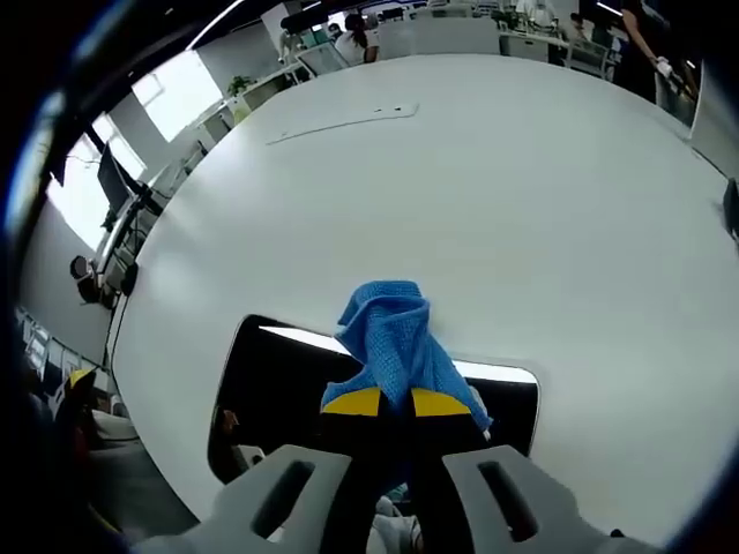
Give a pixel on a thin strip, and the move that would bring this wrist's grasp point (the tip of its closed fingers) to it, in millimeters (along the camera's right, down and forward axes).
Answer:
(341, 121), offset (-80, -321, 210)

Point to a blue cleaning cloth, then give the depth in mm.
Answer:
(393, 341), 101 mm

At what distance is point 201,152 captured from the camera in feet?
10.078

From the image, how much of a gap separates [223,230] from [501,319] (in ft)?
1.095

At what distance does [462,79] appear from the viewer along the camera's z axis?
0.354m

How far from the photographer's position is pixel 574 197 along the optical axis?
0.163 metres

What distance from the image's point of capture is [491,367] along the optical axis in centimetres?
12.3

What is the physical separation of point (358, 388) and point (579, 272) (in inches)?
6.52

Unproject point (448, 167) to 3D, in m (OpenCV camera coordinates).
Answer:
(0.065, -0.111, 0.214)

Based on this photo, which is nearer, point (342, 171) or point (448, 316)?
point (448, 316)

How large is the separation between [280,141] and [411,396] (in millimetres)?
469

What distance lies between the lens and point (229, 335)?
0.186 meters

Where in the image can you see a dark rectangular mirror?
[277, 381]

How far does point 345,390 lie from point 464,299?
92mm

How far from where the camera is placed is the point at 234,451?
12.8 centimetres

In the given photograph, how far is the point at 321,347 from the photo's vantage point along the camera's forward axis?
15.5 centimetres

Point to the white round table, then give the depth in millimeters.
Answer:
(462, 196), 192 millimeters

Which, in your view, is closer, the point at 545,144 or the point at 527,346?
the point at 527,346

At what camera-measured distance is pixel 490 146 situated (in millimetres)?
219

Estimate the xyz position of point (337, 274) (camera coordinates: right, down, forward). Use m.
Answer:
(-0.034, -0.005, 0.184)

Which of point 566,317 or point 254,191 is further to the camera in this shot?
point 254,191
